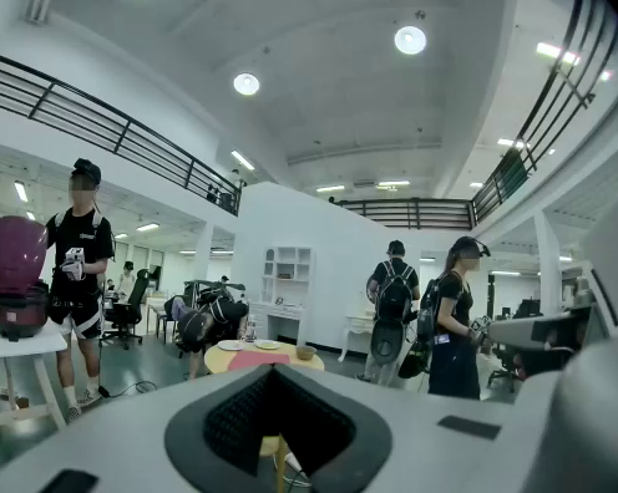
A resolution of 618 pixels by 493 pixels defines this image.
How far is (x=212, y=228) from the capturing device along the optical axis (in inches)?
147.35

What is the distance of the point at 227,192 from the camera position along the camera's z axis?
4492mm

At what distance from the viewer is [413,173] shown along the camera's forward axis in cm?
603.5

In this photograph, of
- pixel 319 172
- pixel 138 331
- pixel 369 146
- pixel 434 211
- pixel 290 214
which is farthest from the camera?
pixel 319 172

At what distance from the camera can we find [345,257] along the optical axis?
11.556 feet

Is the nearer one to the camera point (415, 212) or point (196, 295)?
point (196, 295)

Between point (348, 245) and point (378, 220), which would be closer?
point (348, 245)

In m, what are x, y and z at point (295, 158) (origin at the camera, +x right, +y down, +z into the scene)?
(-0.389, -3.163, 6.554)

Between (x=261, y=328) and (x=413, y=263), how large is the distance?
296.9cm

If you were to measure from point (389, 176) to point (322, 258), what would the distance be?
4.594 meters

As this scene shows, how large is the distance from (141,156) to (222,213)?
6.869 ft

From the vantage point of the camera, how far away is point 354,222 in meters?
3.674

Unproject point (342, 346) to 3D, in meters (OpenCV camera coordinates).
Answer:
(0.651, 1.783, 3.122)

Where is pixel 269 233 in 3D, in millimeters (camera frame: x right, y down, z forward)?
(-838, -294, 4003)

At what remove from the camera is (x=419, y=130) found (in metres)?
4.684

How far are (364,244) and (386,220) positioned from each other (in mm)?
1986

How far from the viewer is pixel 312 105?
14.176 feet

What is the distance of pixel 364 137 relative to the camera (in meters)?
5.322

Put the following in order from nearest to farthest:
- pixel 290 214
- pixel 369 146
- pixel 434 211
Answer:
pixel 290 214
pixel 434 211
pixel 369 146

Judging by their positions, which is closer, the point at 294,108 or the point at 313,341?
the point at 313,341

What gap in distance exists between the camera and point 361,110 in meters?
4.363

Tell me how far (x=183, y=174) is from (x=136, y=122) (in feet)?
4.516

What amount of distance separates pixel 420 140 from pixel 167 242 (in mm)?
7872
